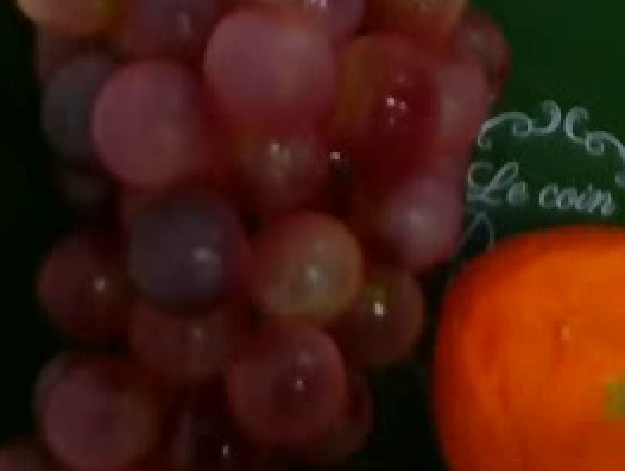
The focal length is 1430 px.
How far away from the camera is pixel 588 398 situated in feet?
0.75

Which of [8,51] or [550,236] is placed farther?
[8,51]

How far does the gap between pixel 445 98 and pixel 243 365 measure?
56mm

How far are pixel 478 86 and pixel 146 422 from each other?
82 millimetres

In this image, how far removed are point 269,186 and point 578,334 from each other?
0.181 ft

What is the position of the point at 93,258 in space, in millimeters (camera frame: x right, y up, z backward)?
(-38, -4, -251)

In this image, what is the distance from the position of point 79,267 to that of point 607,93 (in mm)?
106

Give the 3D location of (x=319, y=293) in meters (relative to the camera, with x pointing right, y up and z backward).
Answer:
(0.001, -0.010, -0.238)

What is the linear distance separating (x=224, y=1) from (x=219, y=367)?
6.0 centimetres

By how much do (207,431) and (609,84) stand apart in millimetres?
104

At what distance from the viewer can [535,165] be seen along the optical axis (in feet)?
0.92

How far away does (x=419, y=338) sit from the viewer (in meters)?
0.26

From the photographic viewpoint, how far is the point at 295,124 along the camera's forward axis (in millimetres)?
226

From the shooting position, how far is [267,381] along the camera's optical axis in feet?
0.77

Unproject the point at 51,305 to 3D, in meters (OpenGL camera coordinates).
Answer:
(-0.046, -0.012, -0.253)

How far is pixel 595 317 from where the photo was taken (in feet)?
0.75

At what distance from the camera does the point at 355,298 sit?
0.24 m

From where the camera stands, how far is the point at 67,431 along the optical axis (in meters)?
0.24

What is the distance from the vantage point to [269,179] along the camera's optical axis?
0.23 metres
